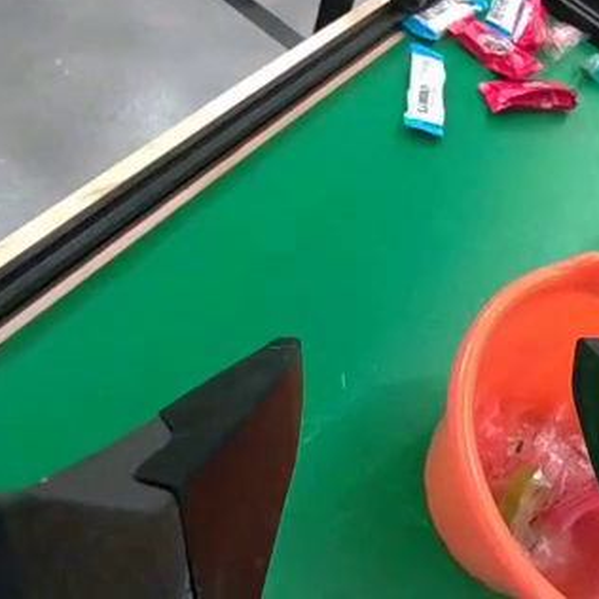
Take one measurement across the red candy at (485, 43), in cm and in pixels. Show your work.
Physical size ≈ 8.4 cm
Endpoints: (456, 23), (530, 76)
Size in the image = √((530 − 456)² + (76 − 23)²) = 91 px
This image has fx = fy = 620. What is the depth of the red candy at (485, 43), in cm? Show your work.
Depth = focal length × physical size ÷ size in the image = 620 × 8.4 ÷ 91 = 57.2 cm
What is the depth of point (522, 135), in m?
0.522
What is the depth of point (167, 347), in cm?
36.1
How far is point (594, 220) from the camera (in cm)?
49.7
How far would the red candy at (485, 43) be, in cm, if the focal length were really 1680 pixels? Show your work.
Depth = focal length × physical size ÷ size in the image = 1680 × 8.4 ÷ 91 = 155.1 cm
